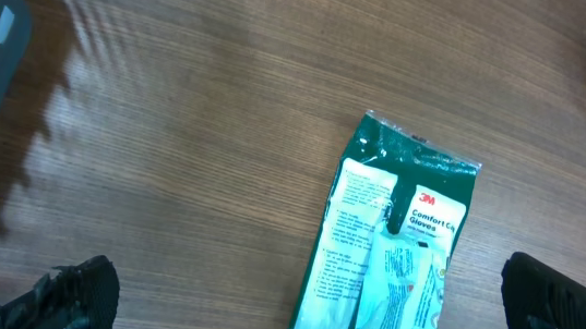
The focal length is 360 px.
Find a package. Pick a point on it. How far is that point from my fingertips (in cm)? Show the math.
Where the fingertips would meet: pixel (315, 275), depth: about 9.5 cm
Package: pixel (398, 238), depth: about 29.4 cm
Forward = object depth - fingertip depth = 29.4 - 9.5 = 19.9 cm
Right of the fingertips: about 6.7 cm
Down from the fingertips: about 3.9 cm
Straight-line distance = sqrt(forward^2 + right^2 + down^2) = sqrt(19.9^2 + 6.7^2 + 3.9^2) = 21.4 cm
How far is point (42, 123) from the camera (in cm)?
25.2
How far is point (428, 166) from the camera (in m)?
0.327
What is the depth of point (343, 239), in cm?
29.3
